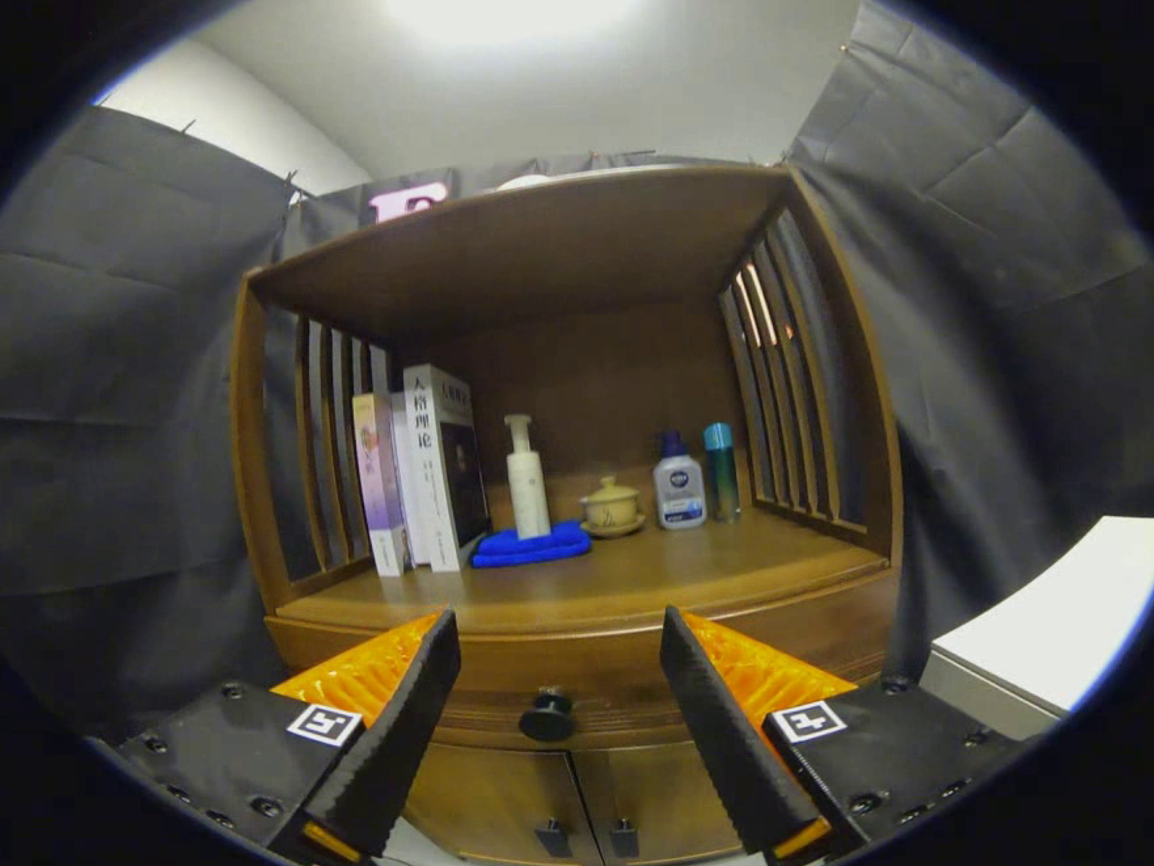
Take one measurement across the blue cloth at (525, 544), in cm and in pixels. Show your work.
Real span ≈ 13.0 cm
Endpoints: (474, 552), (588, 536)
Span in pixels = sqrt((588 - 474)^2 + (552 - 536)^2) = 115 px
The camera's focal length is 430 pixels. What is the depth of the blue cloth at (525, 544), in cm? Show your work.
Depth = focal length * real span / span in pixels = 430 * 13.0 / 115 = 48.6 cm
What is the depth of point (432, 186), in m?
1.062
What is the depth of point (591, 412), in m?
0.636
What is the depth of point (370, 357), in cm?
58.1
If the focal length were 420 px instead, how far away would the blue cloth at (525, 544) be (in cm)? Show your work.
Depth = focal length * real span / span in pixels = 420 * 13.0 / 115 = 47.5 cm
